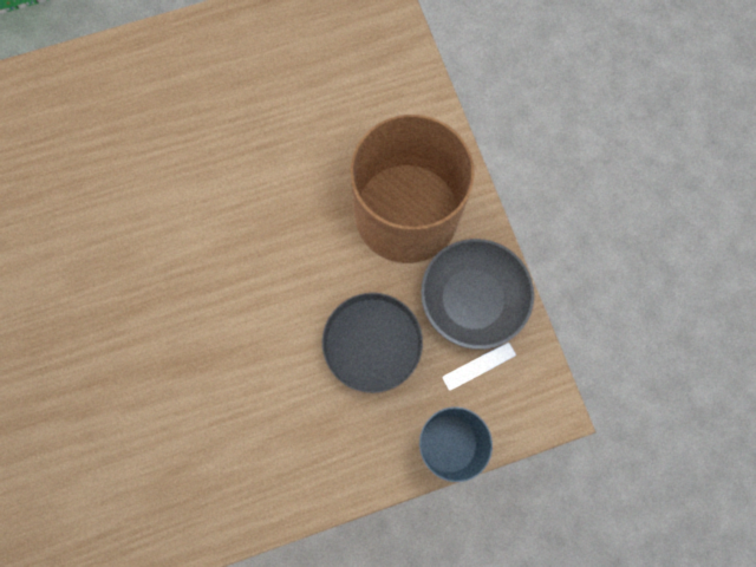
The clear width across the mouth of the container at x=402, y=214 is 5.0 in.
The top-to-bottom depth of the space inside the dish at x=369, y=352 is 0.9 in.
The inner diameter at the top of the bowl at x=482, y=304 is 5.0 in.
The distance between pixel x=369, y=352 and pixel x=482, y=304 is 6.0 in.
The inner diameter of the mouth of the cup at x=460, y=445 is 2.9 in.
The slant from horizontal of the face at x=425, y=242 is 90 deg.
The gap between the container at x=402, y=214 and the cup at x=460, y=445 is 7.3 in.
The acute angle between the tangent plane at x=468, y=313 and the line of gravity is 90 deg.
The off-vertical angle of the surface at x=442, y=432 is 90 deg.
